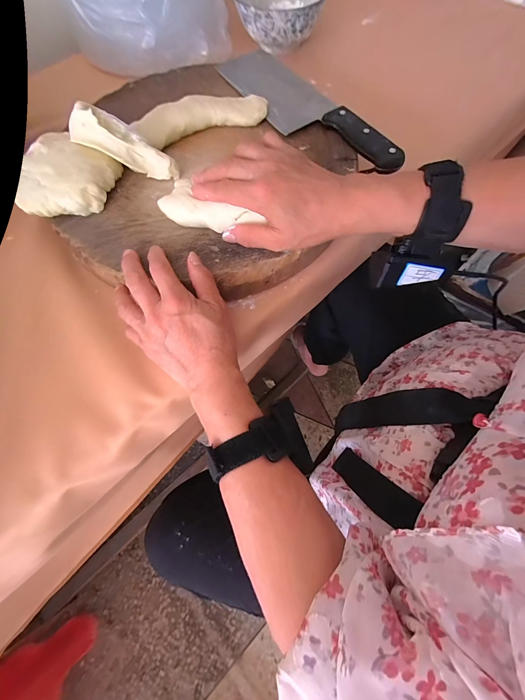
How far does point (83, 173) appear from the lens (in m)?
0.28

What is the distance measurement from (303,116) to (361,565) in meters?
0.45

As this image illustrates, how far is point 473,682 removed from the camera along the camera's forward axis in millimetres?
104

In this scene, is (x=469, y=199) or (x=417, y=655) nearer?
(x=417, y=655)

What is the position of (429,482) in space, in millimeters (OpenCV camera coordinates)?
(131, 105, 222)

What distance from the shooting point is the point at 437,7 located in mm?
539

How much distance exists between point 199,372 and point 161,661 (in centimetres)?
96.7

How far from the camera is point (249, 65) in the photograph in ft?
1.25

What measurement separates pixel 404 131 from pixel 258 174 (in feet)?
2.17

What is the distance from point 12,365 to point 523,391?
0.42m

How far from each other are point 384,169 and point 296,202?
14.0 cm

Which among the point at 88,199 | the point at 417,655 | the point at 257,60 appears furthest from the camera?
the point at 257,60

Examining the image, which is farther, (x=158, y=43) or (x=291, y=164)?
(x=158, y=43)

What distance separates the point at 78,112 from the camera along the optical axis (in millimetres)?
275

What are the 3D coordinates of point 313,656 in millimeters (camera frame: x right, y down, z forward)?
(25, 150, 138)

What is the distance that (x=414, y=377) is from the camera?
285 mm

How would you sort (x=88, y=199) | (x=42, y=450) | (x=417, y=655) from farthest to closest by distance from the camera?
(x=88, y=199) → (x=42, y=450) → (x=417, y=655)

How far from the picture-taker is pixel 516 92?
582mm

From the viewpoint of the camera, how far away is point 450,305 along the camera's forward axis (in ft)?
1.37

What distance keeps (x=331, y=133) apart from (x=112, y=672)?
1254 mm

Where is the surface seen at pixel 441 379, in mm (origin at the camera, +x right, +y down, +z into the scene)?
(165, 27, 258)

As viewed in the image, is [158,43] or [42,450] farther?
[158,43]

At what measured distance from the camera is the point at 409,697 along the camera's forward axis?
110mm
